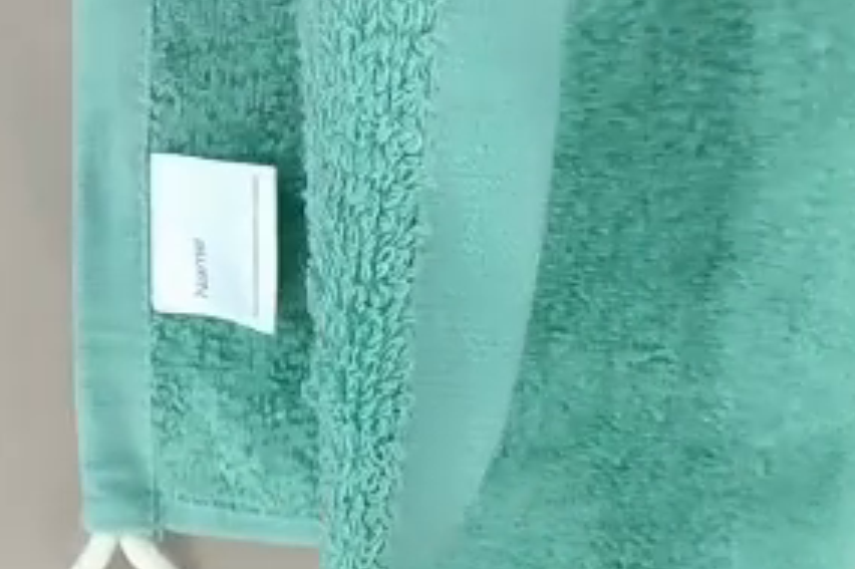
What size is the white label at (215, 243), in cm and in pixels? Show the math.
True size ≈ 3.1 cm
Edges: (215, 161), (215, 317)
Apparent size = 317 − 161 = 156 px
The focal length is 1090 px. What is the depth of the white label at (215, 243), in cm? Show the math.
Distance from the camera = focal length × true size / apparent size = 1090 × 3.1 / 156 = 21.7 cm
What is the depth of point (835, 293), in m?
0.198
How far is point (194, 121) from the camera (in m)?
0.202
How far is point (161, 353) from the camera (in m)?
0.220
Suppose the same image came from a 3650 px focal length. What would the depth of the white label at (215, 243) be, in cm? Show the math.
Distance from the camera = focal length × true size / apparent size = 3650 × 3.1 / 156 = 72.5 cm
